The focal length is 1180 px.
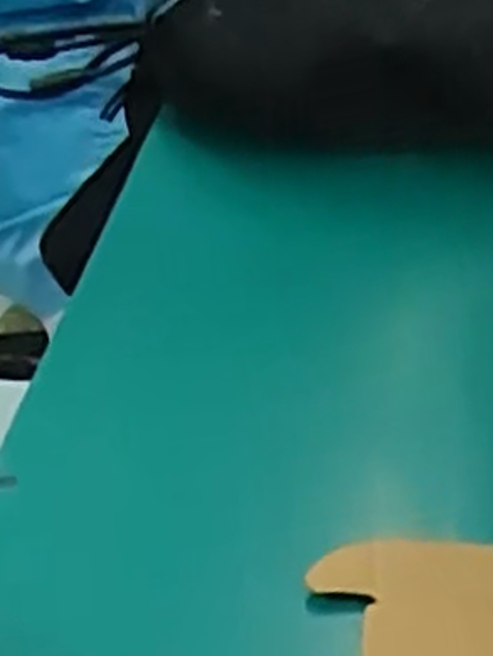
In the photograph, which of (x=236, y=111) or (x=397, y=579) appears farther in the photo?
(x=236, y=111)

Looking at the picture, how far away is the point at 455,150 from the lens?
557 mm

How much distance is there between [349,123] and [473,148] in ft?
0.198

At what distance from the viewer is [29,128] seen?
33.00 inches

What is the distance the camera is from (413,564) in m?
0.348

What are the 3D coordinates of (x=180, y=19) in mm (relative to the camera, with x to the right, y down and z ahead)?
(-32, -152, 597)

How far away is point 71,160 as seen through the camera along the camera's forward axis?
82.3 cm

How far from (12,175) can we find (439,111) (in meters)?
0.390

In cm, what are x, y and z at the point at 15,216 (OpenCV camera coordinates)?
(-16.1, -7.8, 85.2)

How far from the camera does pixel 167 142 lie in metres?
0.583

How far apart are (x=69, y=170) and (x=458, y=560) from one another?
536 mm

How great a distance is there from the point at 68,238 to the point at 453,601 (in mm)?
392

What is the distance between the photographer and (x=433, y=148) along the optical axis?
557mm

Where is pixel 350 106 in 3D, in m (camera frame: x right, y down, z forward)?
(0.050, -0.105, 0.566)

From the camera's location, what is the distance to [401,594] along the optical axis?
0.344m

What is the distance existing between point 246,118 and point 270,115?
15 millimetres

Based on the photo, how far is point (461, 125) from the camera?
0.557 m

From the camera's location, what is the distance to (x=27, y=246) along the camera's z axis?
33.96 inches

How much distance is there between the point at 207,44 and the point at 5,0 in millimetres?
254
